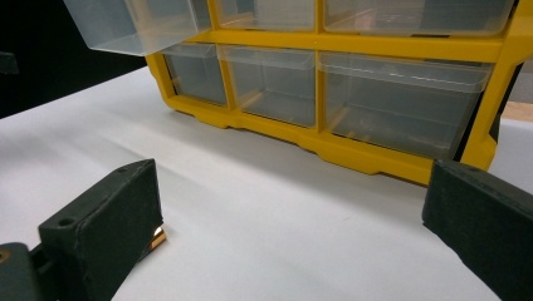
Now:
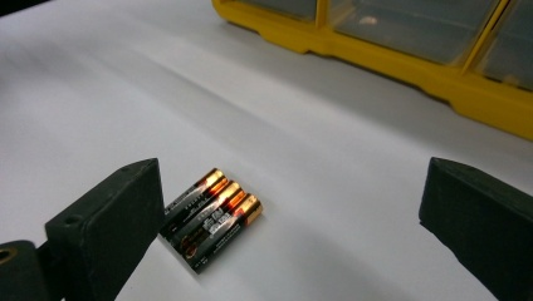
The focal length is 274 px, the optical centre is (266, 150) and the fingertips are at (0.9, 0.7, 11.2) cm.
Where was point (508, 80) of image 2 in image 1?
[350, 136]
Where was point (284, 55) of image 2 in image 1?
[211, 131]
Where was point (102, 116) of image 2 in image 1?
[63, 184]
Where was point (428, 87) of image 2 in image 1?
[301, 143]
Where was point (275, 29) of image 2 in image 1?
[205, 113]
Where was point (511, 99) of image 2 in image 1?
[348, 147]
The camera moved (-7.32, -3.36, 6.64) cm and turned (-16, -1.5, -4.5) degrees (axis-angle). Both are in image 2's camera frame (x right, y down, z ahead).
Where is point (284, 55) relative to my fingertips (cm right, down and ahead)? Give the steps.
Match in image 1: (211, 131)
Lens distortion: small
Corrected for the turn = (211, 131) rotated by (16, 1.5, 4.5) degrees = (220, 46)
Disparity in x = 220 - 284 = -64 px
Pixels from centre = 220 - 266 = -46 px
Depth = (focal length · move right - pixels from centre · move ahead) / disparity = (274 · (-7.32) - (-46) · 6.64) / (-64) = (-2005.68 - (-305.44)) / (-64) = -1700.24 / (-64) = 26.6 cm
Right of the camera = (x - centre x) · depth / focal length = (284 - 266) · 26.6 / 274 = 1.7 cm
Down from the camera = (y - centre y) · depth / focal length = (55 - 150) · 26.6 / 274 = -9.2 cm
From the fingertips = (right, down, depth) - fingertips = (1.7, -9.2, 26.6) - (0.9, 0.7, 11.2) = (0.8, -9.9, 15.4) cm
Would the fingertips close on that exact spot? no
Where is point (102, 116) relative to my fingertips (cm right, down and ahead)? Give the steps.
Match in image 1: (63, 184)
Lens distortion: small
Corrected for the turn = (63, 184) rotated by (16, 1.5, 4.5) degrees = (72, 91)
Disparity in x = 72 - 102 = -30 px
Pixels from centre = 72 - 266 = -194 px
Depth = (focal length · move right - pixels from centre · move ahead) / disparity = (274 · (-7.32) - (-194) · 6.64) / (-30) = (-2005.68 - (-1288.16)) / (-30) = -717.52 / (-30) = 23.9 cm
Right of the camera = (x - centre x) · depth / focal length = (102 - 266) · 23.9 / 274 = -14.3 cm
Down from the camera = (y - centre y) · depth / focal length = (116 - 150) · 23.9 / 274 = -3.0 cm
From the fingertips = (right, down, depth) - fingertips = (-14.3, -3.0, 23.9) - (0.9, 0.7, 11.2) = (-15.2, -3.7, 12.7) cm
Would the fingertips close on that exact spot? no
